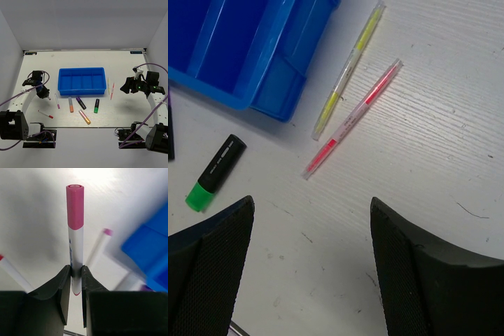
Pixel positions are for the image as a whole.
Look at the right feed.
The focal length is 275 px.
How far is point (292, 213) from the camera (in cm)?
30.7
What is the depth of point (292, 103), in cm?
30.1
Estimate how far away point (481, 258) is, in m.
0.072
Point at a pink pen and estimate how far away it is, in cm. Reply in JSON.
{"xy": [354, 115], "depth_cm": 27.7}
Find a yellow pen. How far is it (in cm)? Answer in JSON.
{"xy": [349, 70], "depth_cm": 28.2}
